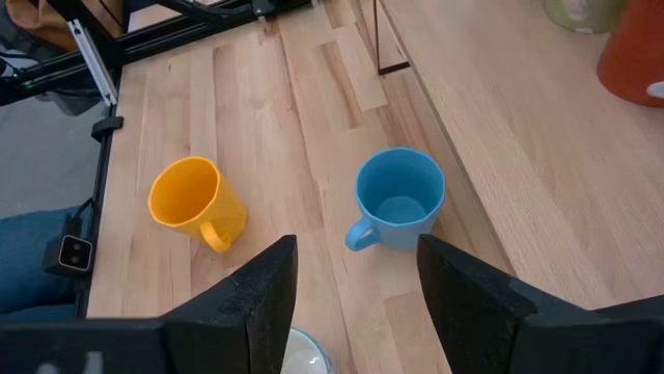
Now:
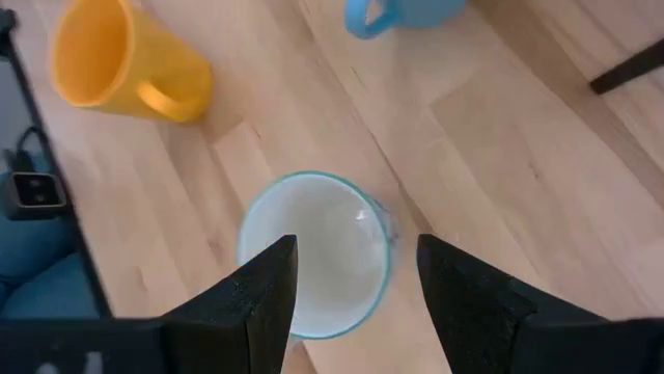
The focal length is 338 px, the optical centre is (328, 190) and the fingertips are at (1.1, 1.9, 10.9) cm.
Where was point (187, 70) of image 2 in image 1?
[233, 218]
